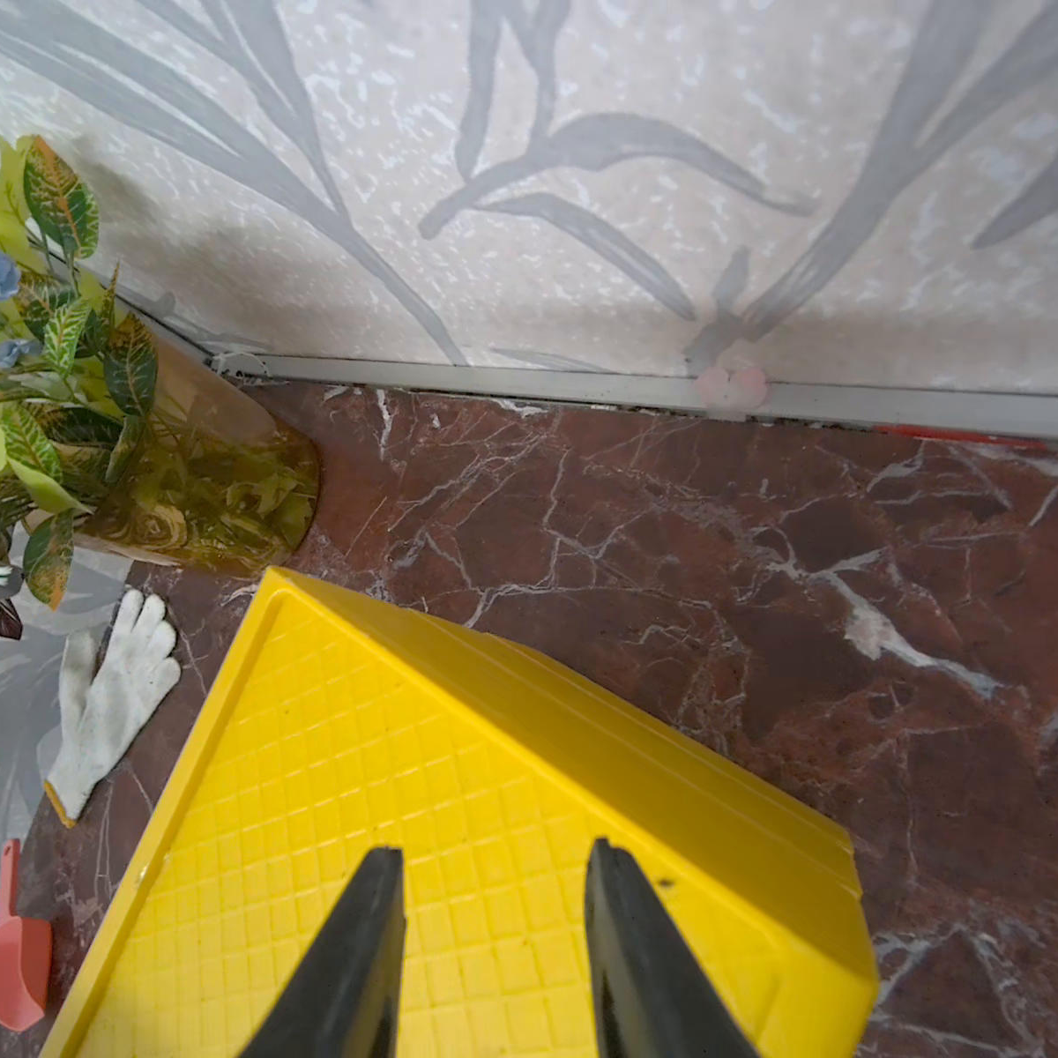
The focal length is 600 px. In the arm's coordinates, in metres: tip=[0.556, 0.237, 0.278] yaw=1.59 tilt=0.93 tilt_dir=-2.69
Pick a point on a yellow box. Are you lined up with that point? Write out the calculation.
Yellow box: pixel (384, 725)
Where the gripper would land if it went straight down: (589, 845)
Gap right in the image ≈ -0.058 m
Gap up in the image ≈ 0.024 m
Image right, in the arm's axes = (cos(yaw), sin(yaw)) = (cos(1.59), sin(1.59)) = (-0.019, 1.000)
Image up, in the arm's axes = (-sin(yaw), cos(yaw)) = (-1.000, -0.019)
Move = gap right × image right + gap up × image up = -0.058 × (-0.019, 1.000) + 0.024 × (-1.000, -0.019) = (-0.023, -0.058) m
New position = tip + move = (0.556, 0.237) + (-0.023, -0.058) = (0.533, 0.179) m
Distance to move = √((-0.023)² + (-0.058)²) = 0.062 m
Lined up (within 0.02 m)? 0.062 ≥ 0.02, so no
